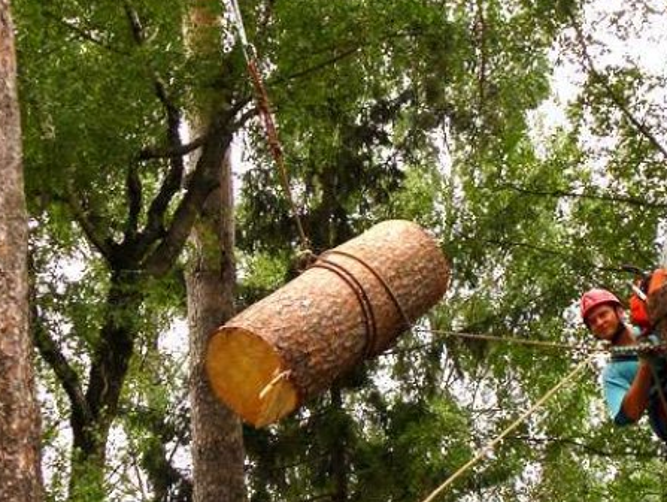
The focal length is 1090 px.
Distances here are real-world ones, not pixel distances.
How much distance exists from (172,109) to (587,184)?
3.80m

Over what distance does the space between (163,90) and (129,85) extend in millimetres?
453

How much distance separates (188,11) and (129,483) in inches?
344

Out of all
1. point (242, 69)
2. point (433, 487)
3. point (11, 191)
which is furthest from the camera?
point (433, 487)

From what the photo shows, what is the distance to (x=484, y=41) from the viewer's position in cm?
996

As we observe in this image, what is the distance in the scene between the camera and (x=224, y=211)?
982 centimetres

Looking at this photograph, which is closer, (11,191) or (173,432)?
(11,191)

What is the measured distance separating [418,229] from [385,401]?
6.29m

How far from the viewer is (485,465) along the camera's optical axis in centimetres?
1106

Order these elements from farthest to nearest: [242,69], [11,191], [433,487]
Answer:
[433,487]
[242,69]
[11,191]

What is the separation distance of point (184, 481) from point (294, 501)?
3.72 feet

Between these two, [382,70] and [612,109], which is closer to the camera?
[612,109]

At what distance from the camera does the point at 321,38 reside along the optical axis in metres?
8.79

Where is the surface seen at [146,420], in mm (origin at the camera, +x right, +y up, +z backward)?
(-1898, -1724, -11143)

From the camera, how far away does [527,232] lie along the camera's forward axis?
34.8 ft

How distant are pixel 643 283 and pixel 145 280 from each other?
16.7 ft

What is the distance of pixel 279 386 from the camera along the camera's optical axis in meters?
4.49

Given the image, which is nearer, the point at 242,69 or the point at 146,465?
the point at 242,69

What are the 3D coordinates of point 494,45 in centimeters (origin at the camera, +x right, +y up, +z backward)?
(151, 192, -1012)

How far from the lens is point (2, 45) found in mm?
4880

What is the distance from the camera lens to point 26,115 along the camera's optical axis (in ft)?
25.8

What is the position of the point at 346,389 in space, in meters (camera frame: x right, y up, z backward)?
(0.14, -1.42, -11.20)

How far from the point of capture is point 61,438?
565 inches
